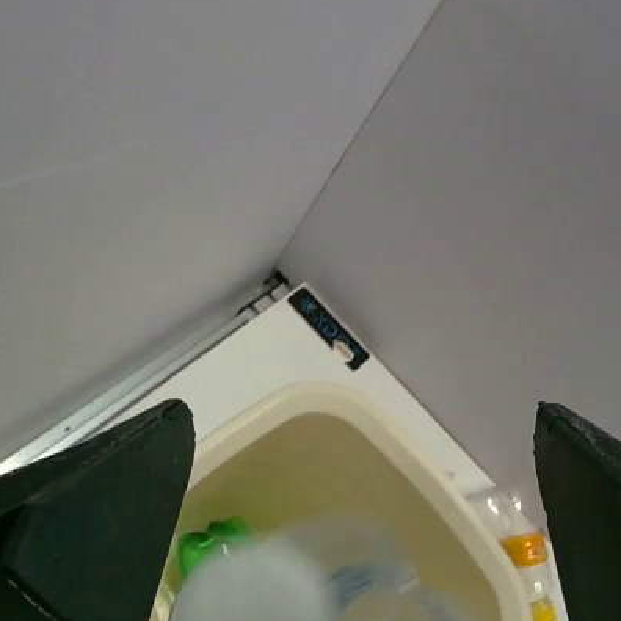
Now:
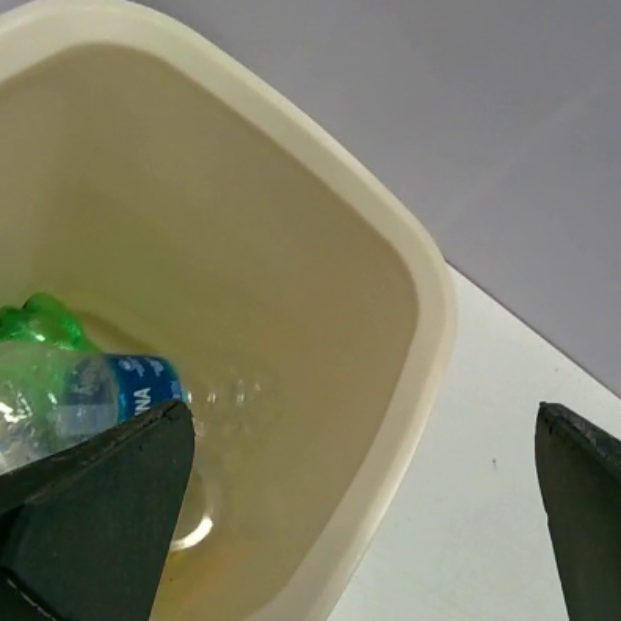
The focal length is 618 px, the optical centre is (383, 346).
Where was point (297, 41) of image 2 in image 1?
[432, 327]
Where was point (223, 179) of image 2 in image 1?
[367, 490]
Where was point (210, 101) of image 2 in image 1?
[373, 447]
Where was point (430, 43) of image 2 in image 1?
[541, 354]
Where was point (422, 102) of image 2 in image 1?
[527, 392]
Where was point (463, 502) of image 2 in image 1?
out of view
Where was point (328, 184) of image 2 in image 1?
[446, 519]
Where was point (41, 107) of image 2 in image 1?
[261, 442]
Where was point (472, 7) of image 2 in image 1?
[579, 339]
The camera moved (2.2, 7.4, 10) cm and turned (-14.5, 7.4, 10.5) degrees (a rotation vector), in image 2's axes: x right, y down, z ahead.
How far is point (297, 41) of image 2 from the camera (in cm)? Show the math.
Match in image 1: (432, 327)
Lens distortion: small
Corrected for the turn = (432, 327) rotated by (14.5, -7.4, -10.5) degrees = (333, 165)
Disparity in y = 165 - 41 = 124 px
Pixels from centre = 165 - 346 = -181 px
Depth = (focal length · move down - pixels from centre · move ahead) / disparity = (618 · 7.4 - (-181) · 10) / 124 = (4573.2 - (-1810)) / 124 = 6383.2 / 124 = 51.5 cm
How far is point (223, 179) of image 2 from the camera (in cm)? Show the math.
Match in image 1: (367, 490)
Lens distortion: small
Corrected for the turn = (367, 490) rotated by (14.5, -7.4, -10.5) degrees = (300, 340)
Disparity in y = 340 - 179 = 161 px
Pixels from centre = 340 - 346 = -6 px
Depth = (focal length · move down - pixels from centre · move ahead) / disparity = (618 · 7.4 - (-6) · 10) / 161 = (4573.2 - (-60)) / 161 = 4633.2 / 161 = 28.8 cm
